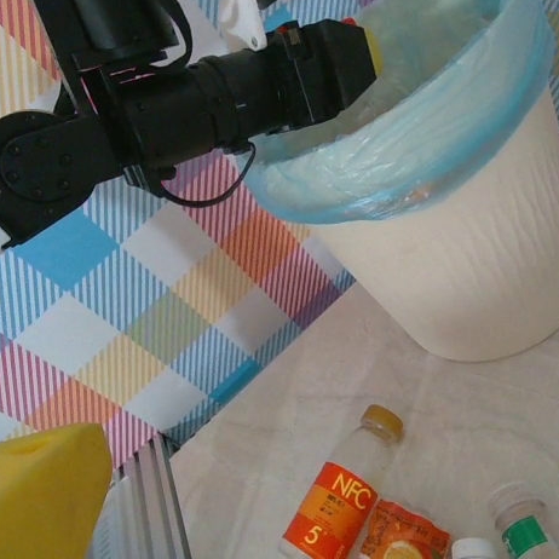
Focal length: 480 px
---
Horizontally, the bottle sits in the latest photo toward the right.
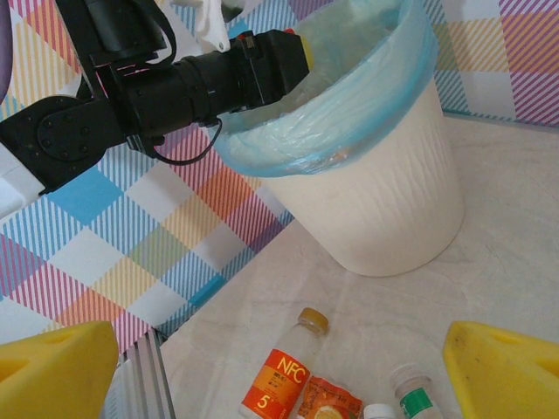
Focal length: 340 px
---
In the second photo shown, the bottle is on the right.
